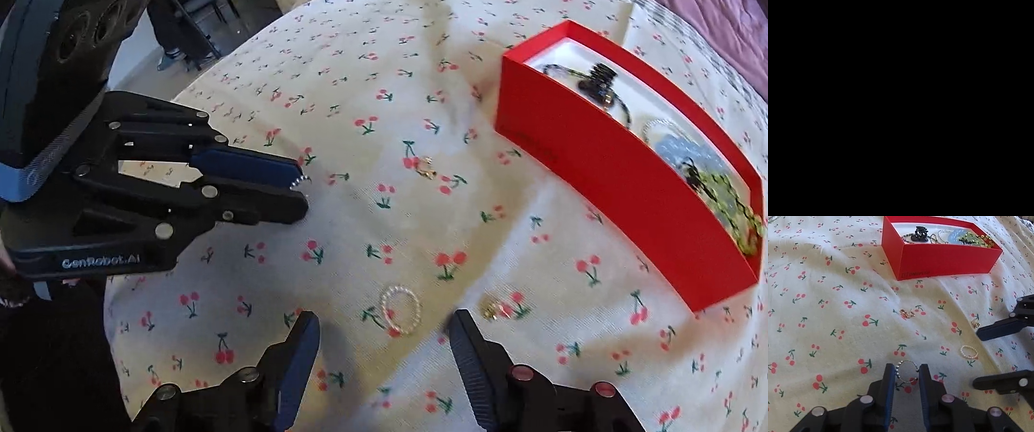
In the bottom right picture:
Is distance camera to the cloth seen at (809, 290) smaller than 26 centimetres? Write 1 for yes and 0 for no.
1

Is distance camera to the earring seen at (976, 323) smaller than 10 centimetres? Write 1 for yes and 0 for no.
0

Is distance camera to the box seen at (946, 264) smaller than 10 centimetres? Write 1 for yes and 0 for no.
0

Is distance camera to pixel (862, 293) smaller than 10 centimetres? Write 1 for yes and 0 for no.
0

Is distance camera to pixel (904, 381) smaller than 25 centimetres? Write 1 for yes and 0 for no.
1

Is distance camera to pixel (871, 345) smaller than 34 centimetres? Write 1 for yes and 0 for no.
1

